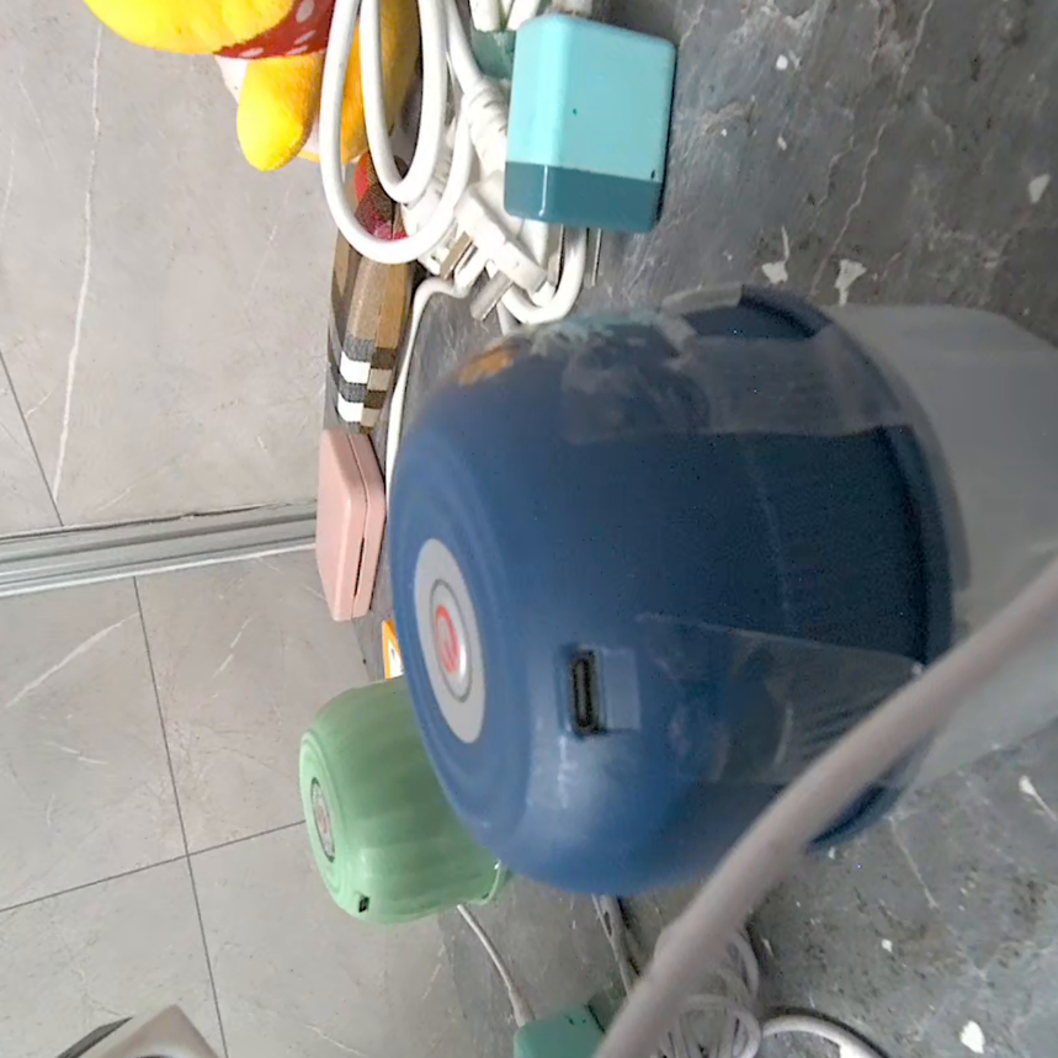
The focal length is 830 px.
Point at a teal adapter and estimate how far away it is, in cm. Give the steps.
Position in the image: (590, 70)
Opposite edges: (510, 113), (668, 129)
Span in the image = sqrt((668 - 510)^2 + (129 - 113)^2) = 159 px
Real span ≈ 4.3 cm
Depth = focal length * real span / span in the image = 830 * 4.3 / 159 = 22.4 cm
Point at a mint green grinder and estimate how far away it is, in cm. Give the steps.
Position in the image: (400, 861)
Opposite edges: (323, 705), (432, 912)
Span in the image = sqrt((432 - 323)^2 + (912 - 705)^2) = 234 px
Real span ≈ 7.8 cm
Depth = focal length * real span / span in the image = 830 * 7.8 / 234 = 27.7 cm
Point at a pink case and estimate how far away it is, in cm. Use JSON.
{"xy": [351, 496], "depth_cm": 55.6}
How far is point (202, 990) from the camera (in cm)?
66.8
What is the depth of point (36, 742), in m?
0.707
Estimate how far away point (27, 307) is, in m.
0.558
